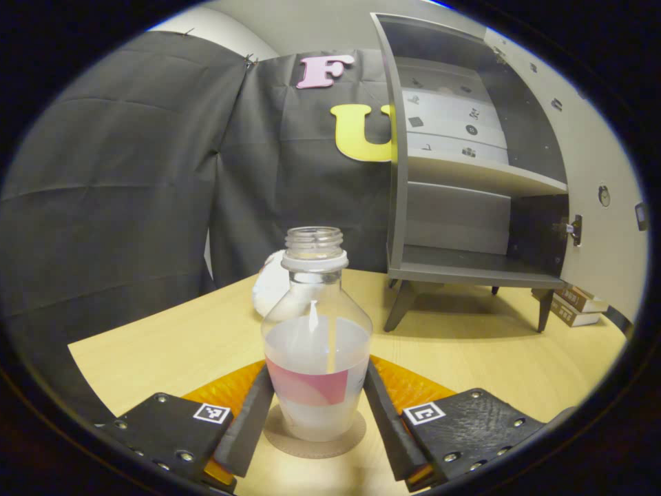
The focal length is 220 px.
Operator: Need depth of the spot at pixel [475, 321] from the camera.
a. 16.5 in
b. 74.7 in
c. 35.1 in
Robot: a
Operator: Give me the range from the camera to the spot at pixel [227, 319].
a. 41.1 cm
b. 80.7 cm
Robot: a
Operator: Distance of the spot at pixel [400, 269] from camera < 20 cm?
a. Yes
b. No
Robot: b
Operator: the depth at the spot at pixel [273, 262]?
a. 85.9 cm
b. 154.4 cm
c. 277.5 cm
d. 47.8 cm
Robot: d
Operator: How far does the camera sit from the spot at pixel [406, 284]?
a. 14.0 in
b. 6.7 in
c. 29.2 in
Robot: a
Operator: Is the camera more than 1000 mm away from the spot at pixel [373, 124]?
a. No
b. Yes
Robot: a
